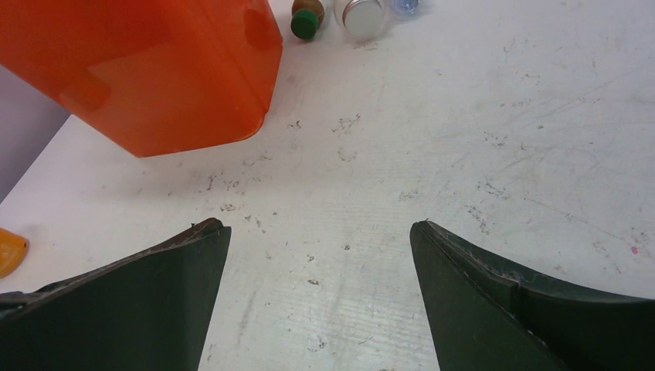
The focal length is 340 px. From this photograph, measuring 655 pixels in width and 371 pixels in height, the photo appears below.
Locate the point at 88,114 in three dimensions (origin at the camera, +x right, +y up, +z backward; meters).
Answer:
(-0.299, 0.090, -0.419)

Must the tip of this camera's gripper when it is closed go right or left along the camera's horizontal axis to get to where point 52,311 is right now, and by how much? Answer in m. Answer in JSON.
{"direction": "left", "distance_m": 0.041}

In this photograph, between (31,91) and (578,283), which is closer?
(578,283)

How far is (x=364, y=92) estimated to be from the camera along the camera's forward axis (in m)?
0.425

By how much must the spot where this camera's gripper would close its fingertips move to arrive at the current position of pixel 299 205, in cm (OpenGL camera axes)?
(-2.5, -0.4, -21.3)

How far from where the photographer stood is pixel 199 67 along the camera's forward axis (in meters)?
0.353

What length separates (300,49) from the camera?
0.522 m

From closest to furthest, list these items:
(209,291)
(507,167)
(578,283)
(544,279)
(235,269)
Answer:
(544,279) → (209,291) → (578,283) → (507,167) → (235,269)

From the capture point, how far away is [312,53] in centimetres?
50.7

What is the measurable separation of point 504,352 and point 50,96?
0.510 meters

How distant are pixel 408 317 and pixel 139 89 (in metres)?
0.368

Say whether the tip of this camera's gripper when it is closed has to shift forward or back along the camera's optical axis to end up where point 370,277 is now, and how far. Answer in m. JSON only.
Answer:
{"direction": "forward", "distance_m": 0.146}

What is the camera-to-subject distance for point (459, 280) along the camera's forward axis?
0.099 metres

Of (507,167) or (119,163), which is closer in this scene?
(507,167)

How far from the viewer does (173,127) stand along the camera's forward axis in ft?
1.421

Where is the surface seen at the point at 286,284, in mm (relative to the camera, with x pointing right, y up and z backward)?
(-37, -94, -317)

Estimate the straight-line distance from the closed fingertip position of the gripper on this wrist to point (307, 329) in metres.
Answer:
0.176

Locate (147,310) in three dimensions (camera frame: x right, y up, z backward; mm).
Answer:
(-44, -31, -82)

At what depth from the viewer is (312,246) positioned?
1.083ft

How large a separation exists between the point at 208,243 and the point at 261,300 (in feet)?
0.689

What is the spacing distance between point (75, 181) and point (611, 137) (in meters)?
0.692

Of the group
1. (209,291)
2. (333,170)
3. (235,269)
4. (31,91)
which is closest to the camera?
(209,291)

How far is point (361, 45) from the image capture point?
0.478 metres

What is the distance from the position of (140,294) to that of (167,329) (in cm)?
2.0

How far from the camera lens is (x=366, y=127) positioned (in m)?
0.391

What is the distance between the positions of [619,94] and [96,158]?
690mm

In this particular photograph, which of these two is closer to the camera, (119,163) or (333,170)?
(333,170)
